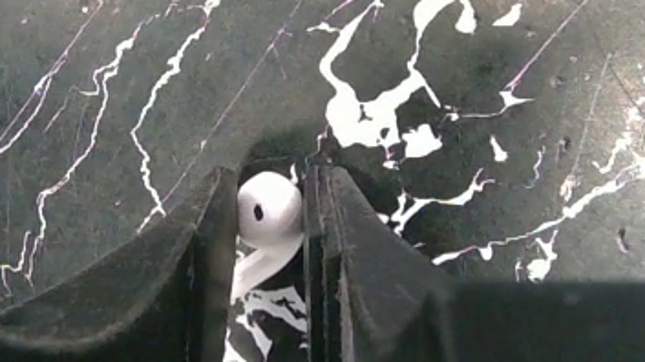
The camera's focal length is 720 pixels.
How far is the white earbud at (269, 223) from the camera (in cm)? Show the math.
True size ≈ 2.4 cm
Edges: (266, 279), (273, 173)
Size in pixels = √((273 − 266)² + (279 − 173)²) = 106 px
Distance from the camera = focal length × true size ÷ size in pixels = 720 × 2.4 ÷ 106 = 16.3 cm
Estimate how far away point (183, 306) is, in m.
0.081
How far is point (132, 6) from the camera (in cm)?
16.5
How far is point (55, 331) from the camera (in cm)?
4.0
